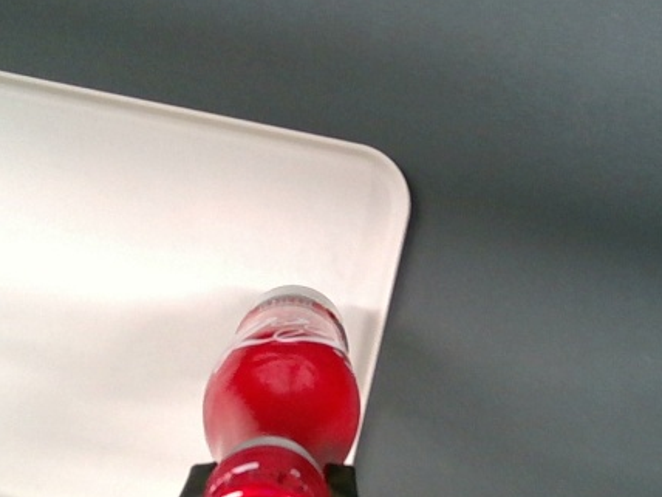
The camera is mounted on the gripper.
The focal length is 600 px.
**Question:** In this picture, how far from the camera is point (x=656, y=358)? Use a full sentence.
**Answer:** The distance from the camera to point (x=656, y=358) is 0.356 meters.

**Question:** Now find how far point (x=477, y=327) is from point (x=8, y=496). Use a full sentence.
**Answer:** The estimated distance from point (x=477, y=327) to point (x=8, y=496) is 0.313 meters.

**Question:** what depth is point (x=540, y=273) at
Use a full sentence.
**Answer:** The camera depth at point (x=540, y=273) is 0.358 meters.

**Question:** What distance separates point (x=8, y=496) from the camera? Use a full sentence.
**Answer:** From where the picture was taken, point (x=8, y=496) is about 0.358 meters away.

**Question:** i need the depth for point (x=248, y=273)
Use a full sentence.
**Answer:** The photo places point (x=248, y=273) at a depth of 0.359 meters.

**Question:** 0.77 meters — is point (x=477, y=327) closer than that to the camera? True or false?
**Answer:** True.

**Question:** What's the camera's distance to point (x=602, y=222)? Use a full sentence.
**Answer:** In this image, the depth of point (x=602, y=222) is roughly 0.358 meters.

